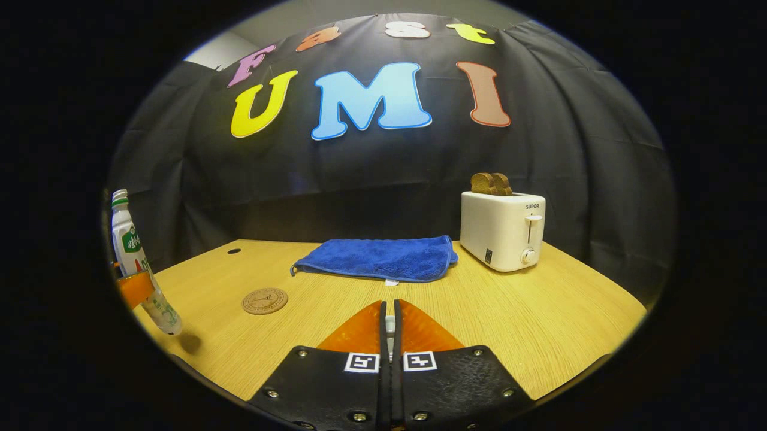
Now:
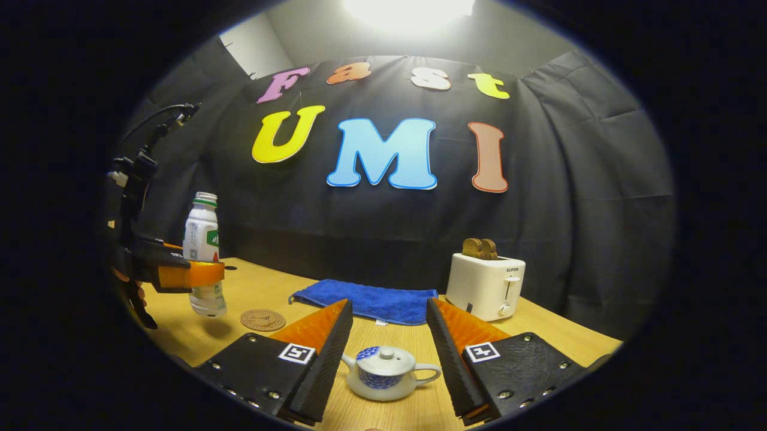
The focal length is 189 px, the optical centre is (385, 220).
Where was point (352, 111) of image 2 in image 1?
[327, 68]
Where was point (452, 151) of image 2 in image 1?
[442, 89]
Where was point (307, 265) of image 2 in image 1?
[308, 229]
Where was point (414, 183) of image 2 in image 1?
[406, 122]
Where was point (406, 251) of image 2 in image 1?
[410, 197]
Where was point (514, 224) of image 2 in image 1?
[523, 161]
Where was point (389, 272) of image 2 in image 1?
[395, 223]
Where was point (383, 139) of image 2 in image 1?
[365, 85]
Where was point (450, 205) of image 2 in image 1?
[450, 142]
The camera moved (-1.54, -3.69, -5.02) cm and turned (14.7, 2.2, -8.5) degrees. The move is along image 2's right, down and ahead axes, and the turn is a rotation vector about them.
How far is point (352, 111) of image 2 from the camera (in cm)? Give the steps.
Match in image 1: (327, 68)
Lens distortion: too large to triangulate
Estimated depth ~ 63.8 cm
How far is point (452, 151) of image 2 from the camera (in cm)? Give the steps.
Match in image 1: (442, 89)
Lens distortion: too large to triangulate
Estimated depth ~ 59.4 cm
